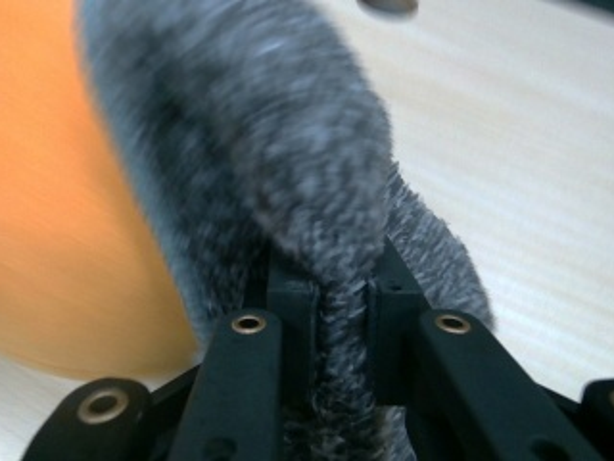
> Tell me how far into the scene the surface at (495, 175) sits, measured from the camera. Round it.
25 centimetres or so.
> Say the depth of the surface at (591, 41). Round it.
Roughly 33 centimetres.
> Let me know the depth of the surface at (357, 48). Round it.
Roughly 29 centimetres from the viewpoint.
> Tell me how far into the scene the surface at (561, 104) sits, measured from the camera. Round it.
The depth is 29 centimetres.
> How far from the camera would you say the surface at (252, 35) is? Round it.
Approximately 8 centimetres.
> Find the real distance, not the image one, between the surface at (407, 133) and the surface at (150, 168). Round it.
About 20 centimetres.
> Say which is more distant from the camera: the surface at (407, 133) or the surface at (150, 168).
The surface at (407, 133) is deeper.
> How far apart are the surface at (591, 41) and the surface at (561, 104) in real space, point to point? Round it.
Roughly 9 centimetres in a straight line.
